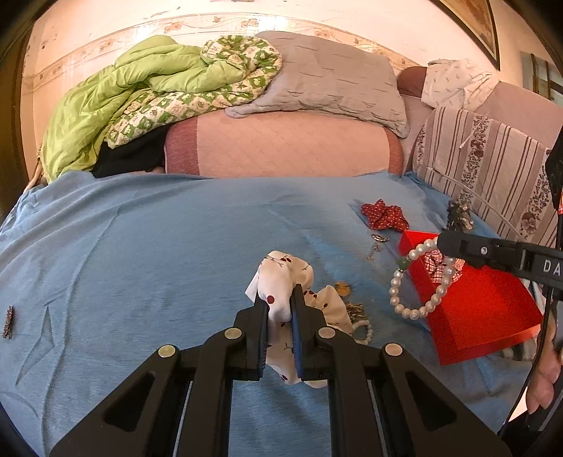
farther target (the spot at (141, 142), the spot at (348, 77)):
the spot at (348, 77)
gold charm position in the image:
(342, 287)
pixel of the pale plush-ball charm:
not in the image
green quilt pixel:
(116, 105)
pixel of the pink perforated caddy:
can't see any pink perforated caddy
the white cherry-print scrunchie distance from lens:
0.105 metres
